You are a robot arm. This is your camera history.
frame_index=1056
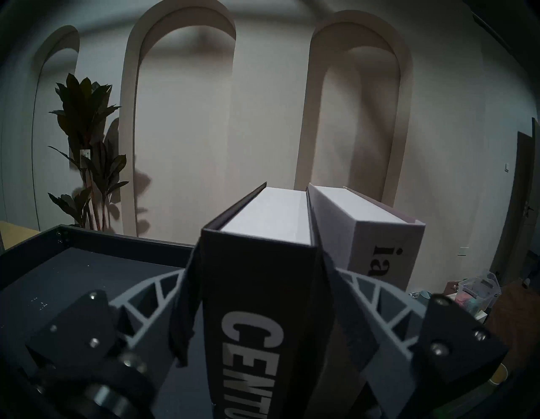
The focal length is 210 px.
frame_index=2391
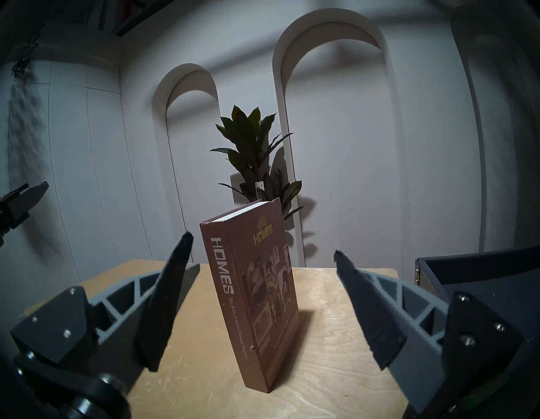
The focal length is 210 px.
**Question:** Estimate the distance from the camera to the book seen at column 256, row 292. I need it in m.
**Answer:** 0.28

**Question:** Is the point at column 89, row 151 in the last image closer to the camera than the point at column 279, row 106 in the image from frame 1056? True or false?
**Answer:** false

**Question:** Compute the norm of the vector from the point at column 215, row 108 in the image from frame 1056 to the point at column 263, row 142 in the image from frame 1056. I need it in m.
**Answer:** 0.48

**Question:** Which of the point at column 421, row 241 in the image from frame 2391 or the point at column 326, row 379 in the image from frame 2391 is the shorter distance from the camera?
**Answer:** point at column 326, row 379 in the image from frame 2391

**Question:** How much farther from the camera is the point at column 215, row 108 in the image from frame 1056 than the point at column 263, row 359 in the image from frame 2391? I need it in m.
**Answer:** 1.21

